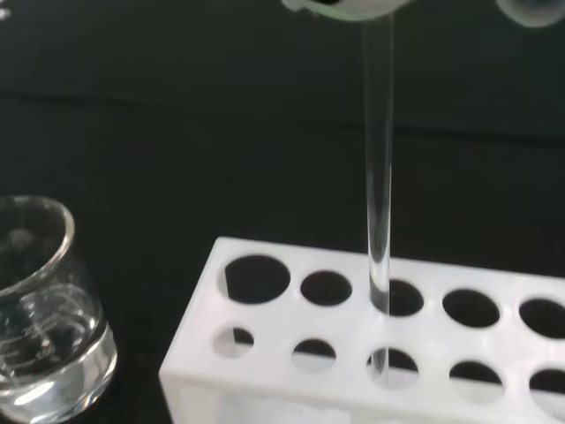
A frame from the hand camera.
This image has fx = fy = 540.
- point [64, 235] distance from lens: 25.0 cm.
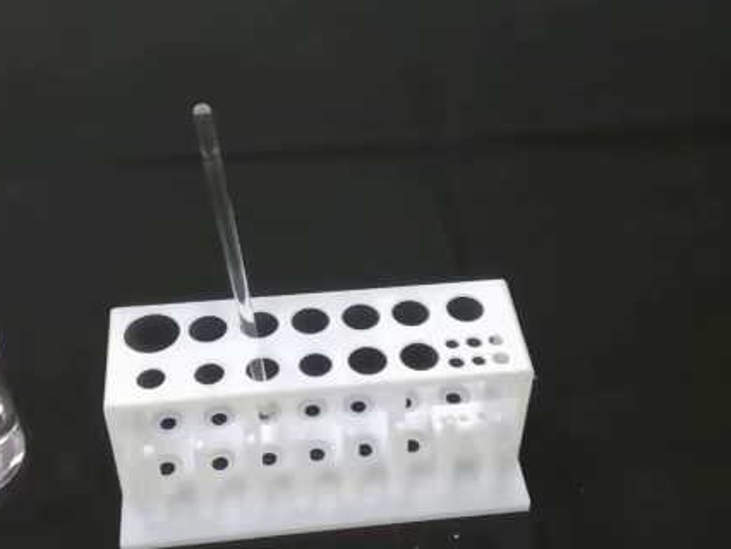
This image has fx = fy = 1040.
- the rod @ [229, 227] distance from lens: 52.3 cm.
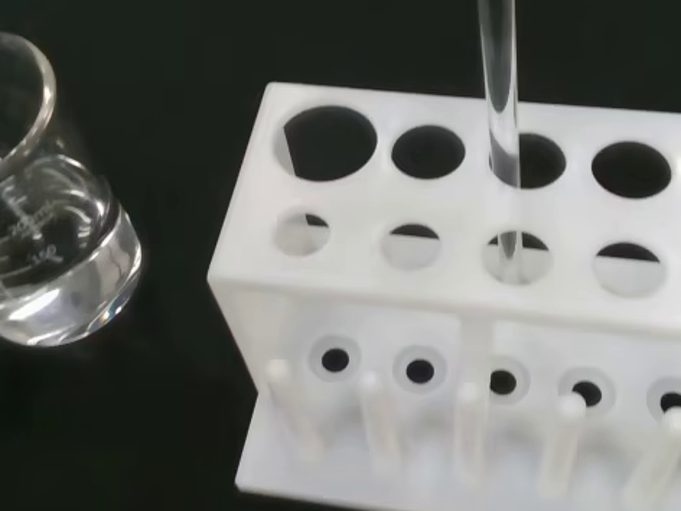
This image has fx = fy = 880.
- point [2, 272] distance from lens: 29.0 cm.
